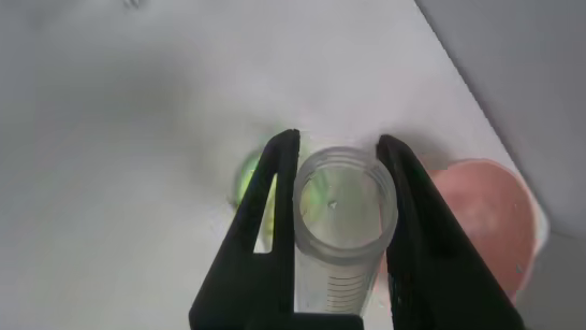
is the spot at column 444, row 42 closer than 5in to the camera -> No
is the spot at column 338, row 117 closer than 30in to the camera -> Yes
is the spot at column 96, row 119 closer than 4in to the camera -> No
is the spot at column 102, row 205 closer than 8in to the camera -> No
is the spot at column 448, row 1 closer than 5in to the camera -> No
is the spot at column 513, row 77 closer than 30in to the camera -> Yes
